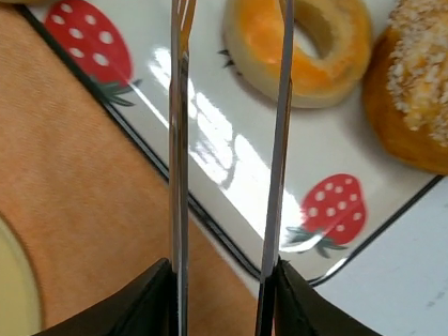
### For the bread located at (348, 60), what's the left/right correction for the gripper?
Right 7.0 centimeters.

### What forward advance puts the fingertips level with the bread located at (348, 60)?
15.4 centimeters.

